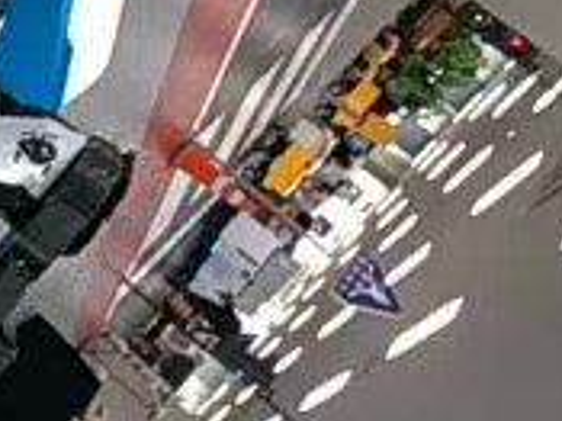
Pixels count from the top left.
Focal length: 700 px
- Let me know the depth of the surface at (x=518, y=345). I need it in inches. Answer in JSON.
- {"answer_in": 178.5}
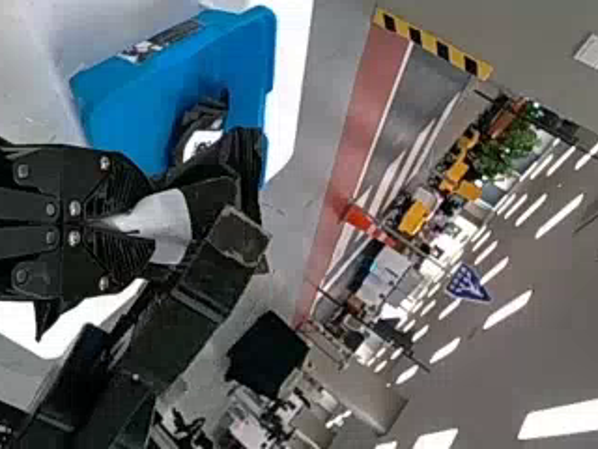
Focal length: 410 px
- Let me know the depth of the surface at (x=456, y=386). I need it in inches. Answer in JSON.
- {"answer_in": 198.3}
